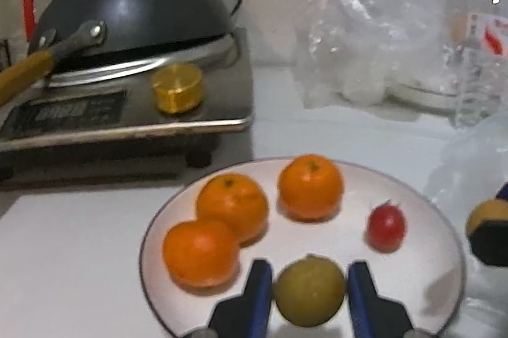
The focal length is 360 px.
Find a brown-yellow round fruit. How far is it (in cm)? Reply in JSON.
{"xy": [311, 284], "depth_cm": 11.2}
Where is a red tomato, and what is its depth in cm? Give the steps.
Position in the image: (385, 231)
Opposite edges: (380, 251), (392, 203)
Apparent span = √((392 − 380)² + (251 − 203)²) = 49 px
True span ≈ 3.0 cm
Distance = focal length × true span ÷ apparent span = 360 × 3.0 ÷ 49 = 22.0 cm
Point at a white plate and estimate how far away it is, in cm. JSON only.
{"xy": [424, 274], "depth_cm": 19.2}
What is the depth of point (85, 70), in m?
0.275
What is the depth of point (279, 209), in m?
0.243
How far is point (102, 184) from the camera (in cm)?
27.7
